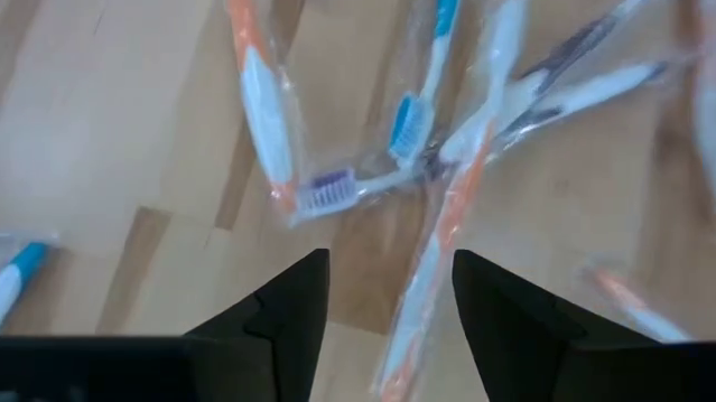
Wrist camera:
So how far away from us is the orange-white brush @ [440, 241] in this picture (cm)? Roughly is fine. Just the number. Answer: 15
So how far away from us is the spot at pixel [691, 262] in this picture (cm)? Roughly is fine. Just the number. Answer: 16
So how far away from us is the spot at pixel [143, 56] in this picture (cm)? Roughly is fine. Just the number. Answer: 17
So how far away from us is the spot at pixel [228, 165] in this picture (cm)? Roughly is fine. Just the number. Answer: 16
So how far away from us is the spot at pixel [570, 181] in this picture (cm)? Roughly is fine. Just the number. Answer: 17
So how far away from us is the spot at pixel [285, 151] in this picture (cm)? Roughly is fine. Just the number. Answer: 14
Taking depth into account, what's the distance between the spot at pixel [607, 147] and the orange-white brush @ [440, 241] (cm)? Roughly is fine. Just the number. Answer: 9
